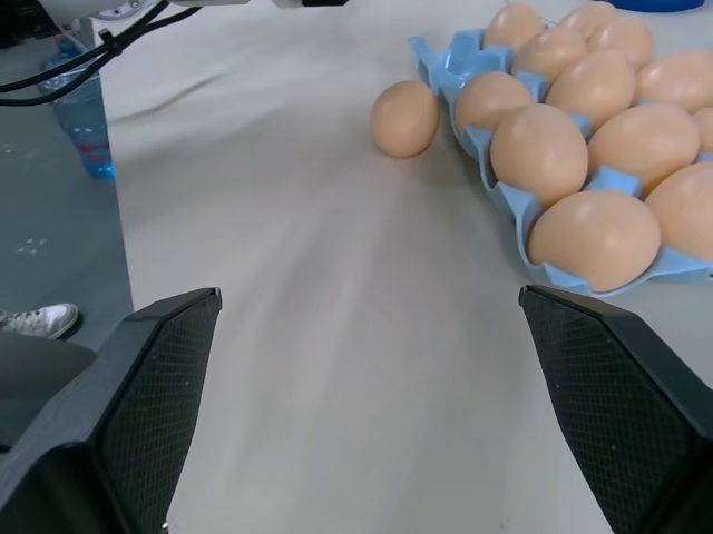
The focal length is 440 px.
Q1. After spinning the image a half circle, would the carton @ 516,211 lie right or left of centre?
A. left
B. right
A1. A

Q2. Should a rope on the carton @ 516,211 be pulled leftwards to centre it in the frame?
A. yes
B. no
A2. A

